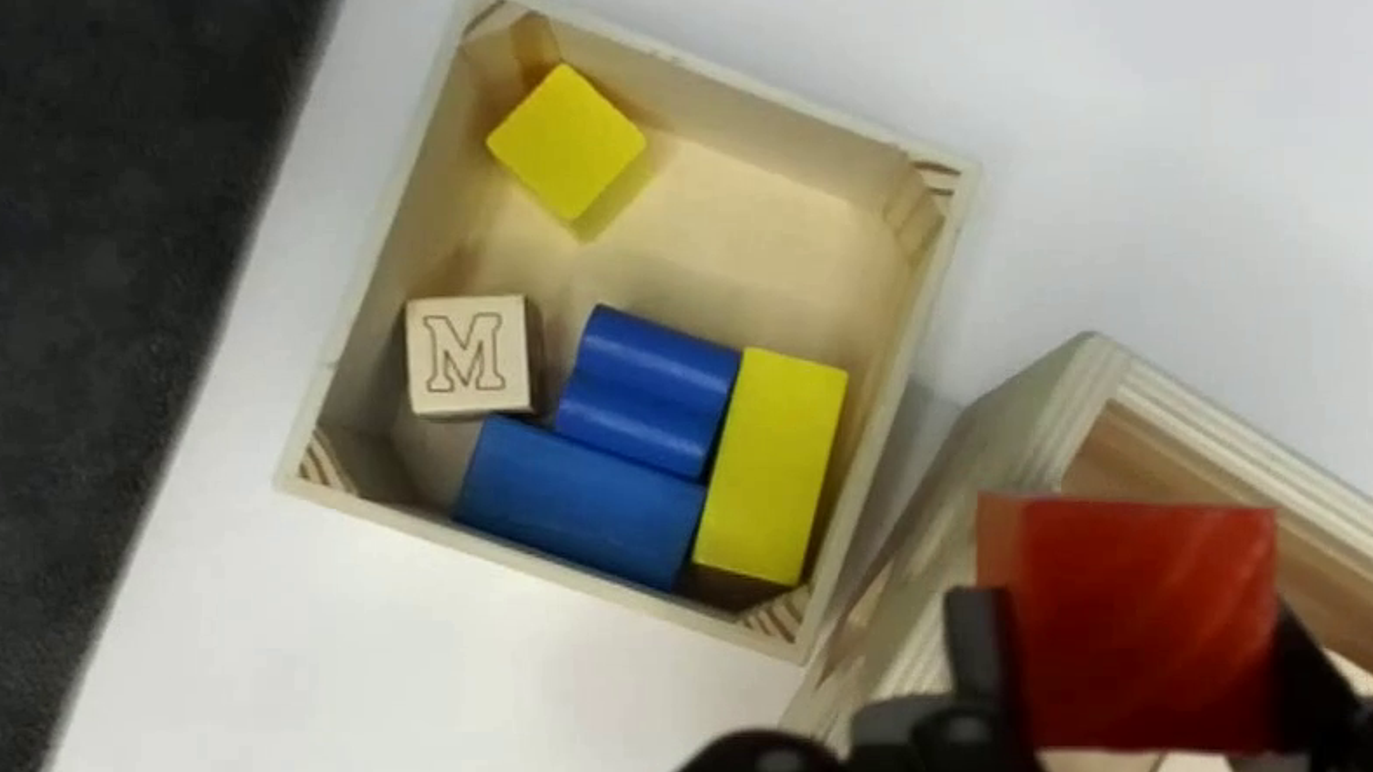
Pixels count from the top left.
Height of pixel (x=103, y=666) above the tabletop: 0.0 inches.
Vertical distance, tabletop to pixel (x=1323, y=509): 5.5 inches.
